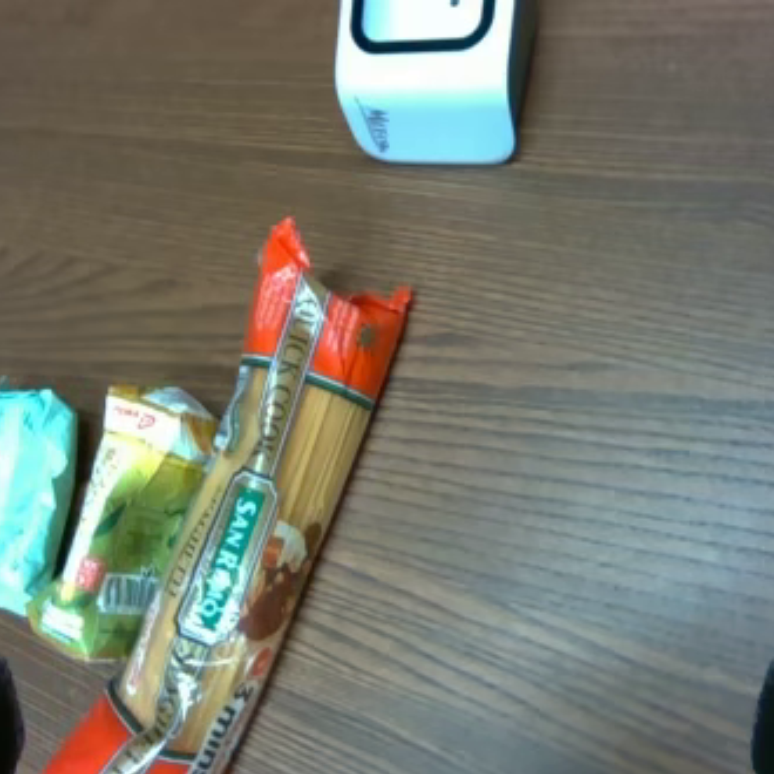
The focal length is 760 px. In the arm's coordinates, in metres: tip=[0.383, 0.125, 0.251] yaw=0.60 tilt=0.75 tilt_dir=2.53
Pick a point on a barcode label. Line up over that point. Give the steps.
Barcode label: pixel (125, 596)
Going straight down, the gripper lands at: (565, 648)
Error right in the image ~ -0.210 m
Error up in the image ~ 0.021 m
Image right, in the arm's axes = (cos(yaw), sin(yaw)) = (cos(0.60), sin(0.60)) = (0.825, 0.565)
Image up, in the arm's axes = (-sin(yaw), cos(yaw)) = (-0.565, 0.825)
Move = error right * image right + error up * image up = -0.210 * (0.825, 0.565) + 0.021 * (-0.565, 0.825) = (-0.185, -0.101) m
Target = tip + move = (0.383, 0.125) + (-0.185, -0.101) = (0.198, 0.024) m
Length of the move = sqrt((-0.185)**2 + (-0.101)**2) = 0.211 m
Lined up to begin with (within 0.02 m)? 0.211 >= 0.02, so no
